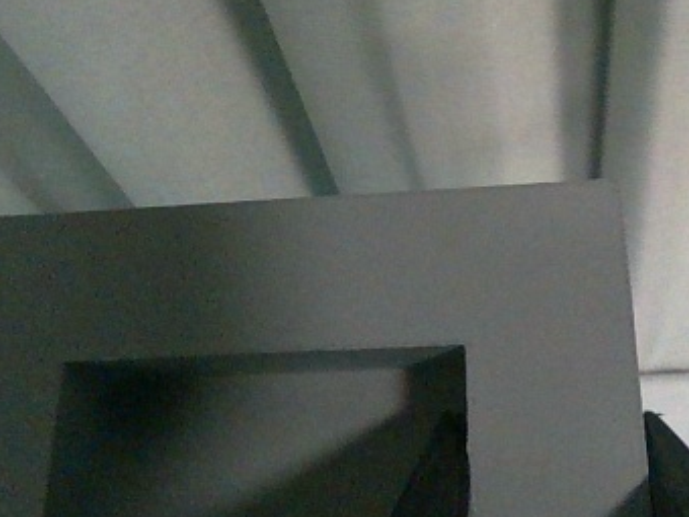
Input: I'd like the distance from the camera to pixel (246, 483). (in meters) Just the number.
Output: 0.109
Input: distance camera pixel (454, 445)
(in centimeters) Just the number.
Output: 9.2
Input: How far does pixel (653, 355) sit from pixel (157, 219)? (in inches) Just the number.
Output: 11.6
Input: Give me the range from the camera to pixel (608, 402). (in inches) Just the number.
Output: 3.4
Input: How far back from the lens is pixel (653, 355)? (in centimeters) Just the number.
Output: 34.6
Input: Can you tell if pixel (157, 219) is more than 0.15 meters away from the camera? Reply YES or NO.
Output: NO
